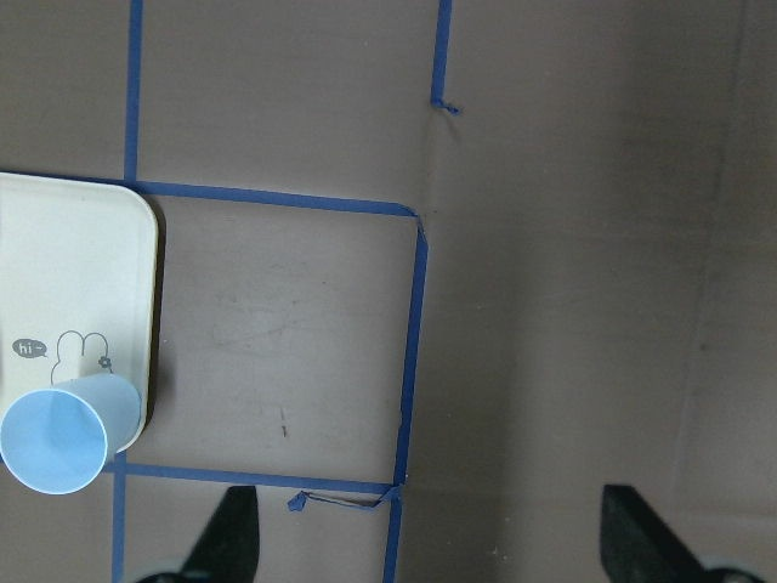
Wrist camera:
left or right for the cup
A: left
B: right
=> A: left
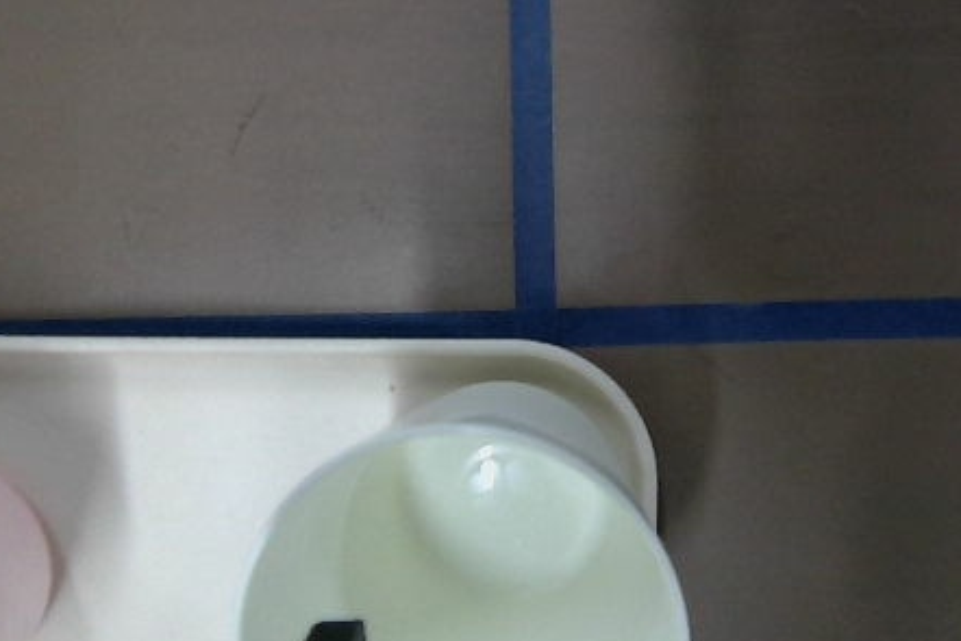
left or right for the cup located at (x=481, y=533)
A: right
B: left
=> B: left
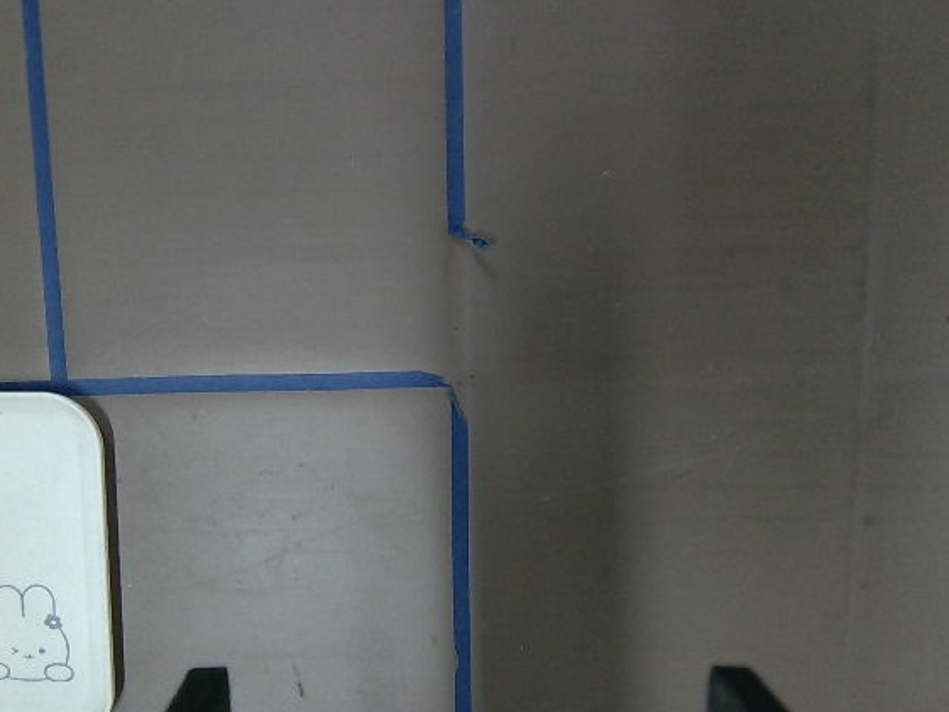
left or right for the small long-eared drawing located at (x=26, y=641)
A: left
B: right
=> A: left
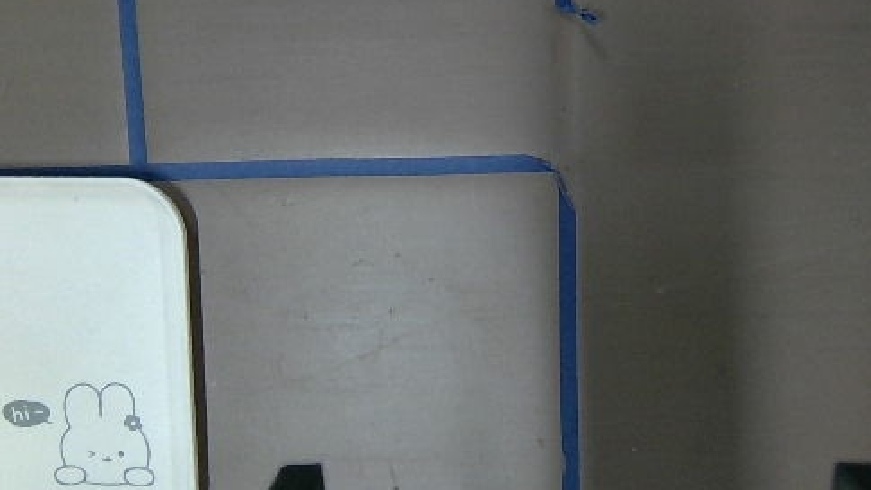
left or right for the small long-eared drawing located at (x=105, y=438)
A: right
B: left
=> B: left
